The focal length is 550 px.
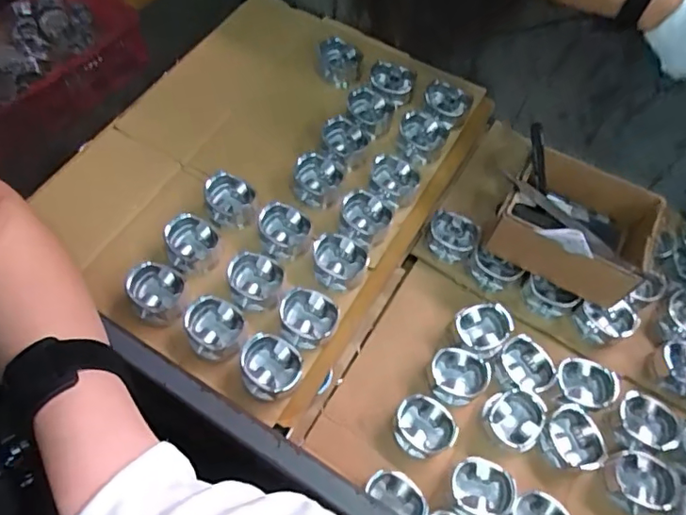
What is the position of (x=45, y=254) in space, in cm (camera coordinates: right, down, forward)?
(-18.4, -0.2, 33.4)

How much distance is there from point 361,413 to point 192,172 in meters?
0.45

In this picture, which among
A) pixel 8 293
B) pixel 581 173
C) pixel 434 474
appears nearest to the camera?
pixel 8 293

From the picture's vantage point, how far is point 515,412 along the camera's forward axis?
29.26 inches

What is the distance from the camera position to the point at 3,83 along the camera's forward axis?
4.533 ft

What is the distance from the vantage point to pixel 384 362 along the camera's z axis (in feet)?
2.64

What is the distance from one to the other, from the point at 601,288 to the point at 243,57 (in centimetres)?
68.4

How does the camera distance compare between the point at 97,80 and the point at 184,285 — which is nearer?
the point at 184,285

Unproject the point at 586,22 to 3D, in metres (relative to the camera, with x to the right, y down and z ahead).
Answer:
(0.329, -0.318, 0.747)

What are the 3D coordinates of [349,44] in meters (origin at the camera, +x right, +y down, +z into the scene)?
(0.010, -0.367, 0.940)

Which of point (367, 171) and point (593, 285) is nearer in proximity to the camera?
point (593, 285)

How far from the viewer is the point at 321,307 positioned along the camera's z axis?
2.360 feet

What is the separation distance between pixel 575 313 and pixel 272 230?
17.84 inches

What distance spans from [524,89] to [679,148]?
0.24 metres

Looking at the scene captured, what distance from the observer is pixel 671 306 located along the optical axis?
2.712 feet

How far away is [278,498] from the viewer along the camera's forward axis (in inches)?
10.57

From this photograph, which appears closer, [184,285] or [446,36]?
[184,285]

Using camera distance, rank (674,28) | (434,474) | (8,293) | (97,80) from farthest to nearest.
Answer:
(97,80) → (434,474) → (674,28) → (8,293)

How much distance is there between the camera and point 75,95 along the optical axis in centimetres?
134.6

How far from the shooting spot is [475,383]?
0.78 meters

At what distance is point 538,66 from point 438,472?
61.3 cm

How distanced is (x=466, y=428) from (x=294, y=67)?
654 millimetres

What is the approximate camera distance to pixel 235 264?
73.7 cm
